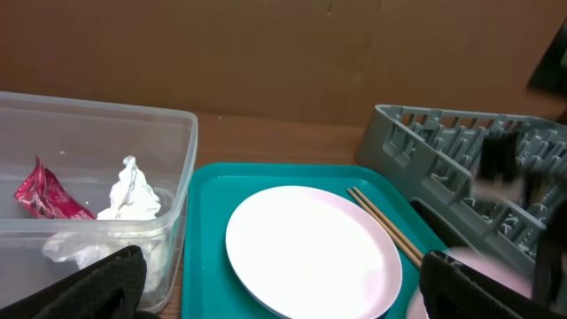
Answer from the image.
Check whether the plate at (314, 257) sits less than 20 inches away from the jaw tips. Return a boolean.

True

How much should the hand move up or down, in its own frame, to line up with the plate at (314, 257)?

Down: 6.2 inches

